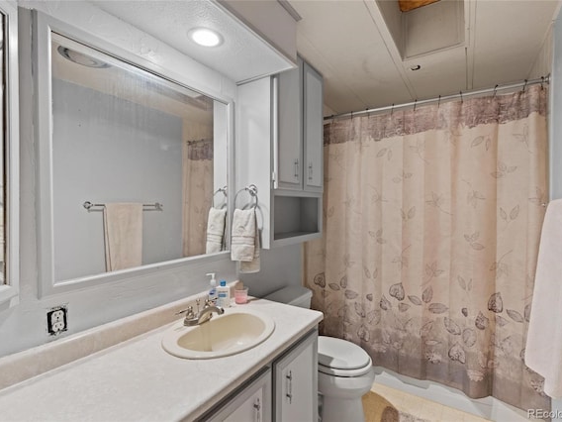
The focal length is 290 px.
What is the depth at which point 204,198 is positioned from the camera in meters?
1.54

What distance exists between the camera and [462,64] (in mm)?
1951

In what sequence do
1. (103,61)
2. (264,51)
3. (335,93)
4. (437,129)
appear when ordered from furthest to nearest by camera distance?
(335,93)
(437,129)
(264,51)
(103,61)

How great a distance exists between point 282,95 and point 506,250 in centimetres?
164

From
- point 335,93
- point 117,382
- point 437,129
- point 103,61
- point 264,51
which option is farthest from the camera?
point 335,93

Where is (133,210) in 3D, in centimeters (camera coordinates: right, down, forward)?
(-64, 0, 122)

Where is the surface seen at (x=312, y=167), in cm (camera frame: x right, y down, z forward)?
(22, -30, 202)

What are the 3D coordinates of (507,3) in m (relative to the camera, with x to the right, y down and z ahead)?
(1.08, -0.99, 1.40)

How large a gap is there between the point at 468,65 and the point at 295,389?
224 cm

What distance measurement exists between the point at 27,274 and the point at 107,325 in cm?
32

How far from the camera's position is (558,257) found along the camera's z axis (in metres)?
1.15

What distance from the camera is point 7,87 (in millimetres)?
828

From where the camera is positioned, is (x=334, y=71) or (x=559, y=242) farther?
(x=334, y=71)

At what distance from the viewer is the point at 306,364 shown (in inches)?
52.5

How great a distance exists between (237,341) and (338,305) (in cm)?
119

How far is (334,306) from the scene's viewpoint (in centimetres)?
235

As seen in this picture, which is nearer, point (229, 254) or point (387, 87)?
point (229, 254)

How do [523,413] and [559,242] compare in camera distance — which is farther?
[523,413]

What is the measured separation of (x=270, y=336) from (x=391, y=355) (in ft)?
4.70

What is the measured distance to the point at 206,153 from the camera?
155 cm

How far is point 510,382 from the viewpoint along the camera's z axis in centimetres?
178

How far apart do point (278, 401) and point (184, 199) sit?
98cm

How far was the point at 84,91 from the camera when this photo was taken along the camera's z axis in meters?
1.05
